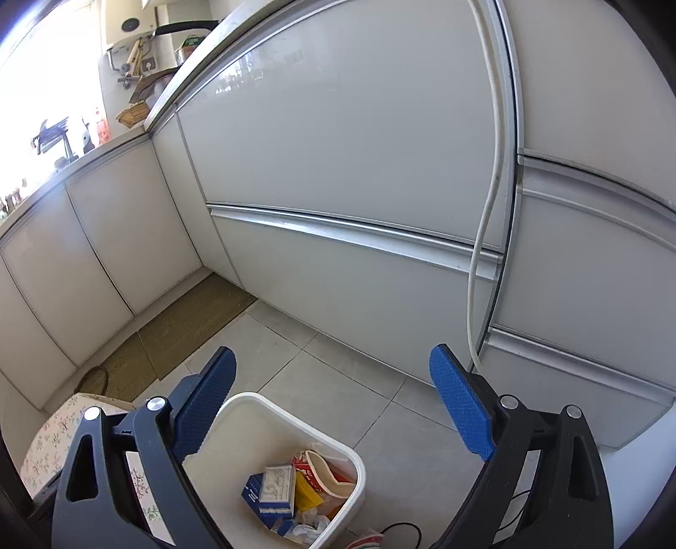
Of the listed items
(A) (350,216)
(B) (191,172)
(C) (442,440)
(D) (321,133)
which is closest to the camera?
(D) (321,133)

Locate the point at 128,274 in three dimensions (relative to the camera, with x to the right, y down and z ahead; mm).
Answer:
(-830, -21, 817)

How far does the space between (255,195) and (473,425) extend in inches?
19.88

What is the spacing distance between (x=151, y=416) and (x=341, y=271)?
393 mm

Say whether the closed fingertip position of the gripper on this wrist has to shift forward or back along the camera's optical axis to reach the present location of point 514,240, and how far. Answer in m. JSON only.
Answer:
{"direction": "forward", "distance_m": 0.084}

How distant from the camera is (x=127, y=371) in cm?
73.5

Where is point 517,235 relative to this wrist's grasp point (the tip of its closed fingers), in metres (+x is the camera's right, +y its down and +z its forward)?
(0.182, -0.080, 0.079)

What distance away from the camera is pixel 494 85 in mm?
111

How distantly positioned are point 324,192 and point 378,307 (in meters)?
0.206

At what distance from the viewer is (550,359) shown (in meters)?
0.244

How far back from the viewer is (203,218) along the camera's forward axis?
75.2 cm

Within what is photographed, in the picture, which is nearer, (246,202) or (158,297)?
(246,202)

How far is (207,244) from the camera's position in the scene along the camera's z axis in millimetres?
876

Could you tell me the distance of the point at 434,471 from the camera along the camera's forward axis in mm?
389

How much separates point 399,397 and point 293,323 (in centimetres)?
40.9

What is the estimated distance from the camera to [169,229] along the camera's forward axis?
3.008ft

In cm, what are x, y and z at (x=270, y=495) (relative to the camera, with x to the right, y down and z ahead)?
(-10.5, 36.4, 31.8)

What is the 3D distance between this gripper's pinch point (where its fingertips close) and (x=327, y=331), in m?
0.496

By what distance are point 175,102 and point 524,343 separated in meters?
0.881

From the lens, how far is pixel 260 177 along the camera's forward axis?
434 millimetres

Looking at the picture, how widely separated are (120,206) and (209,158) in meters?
0.560

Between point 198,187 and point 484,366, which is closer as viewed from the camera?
point 484,366

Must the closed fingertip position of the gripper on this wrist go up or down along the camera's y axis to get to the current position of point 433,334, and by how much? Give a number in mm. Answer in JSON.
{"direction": "down", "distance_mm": 48}

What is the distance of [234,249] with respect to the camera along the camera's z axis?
71.2 centimetres

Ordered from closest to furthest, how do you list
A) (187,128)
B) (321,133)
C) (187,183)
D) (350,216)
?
(321,133) → (350,216) → (187,128) → (187,183)

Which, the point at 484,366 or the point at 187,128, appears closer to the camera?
the point at 484,366

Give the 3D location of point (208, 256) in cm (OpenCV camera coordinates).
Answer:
(-49.5, -9.1, 95.2)
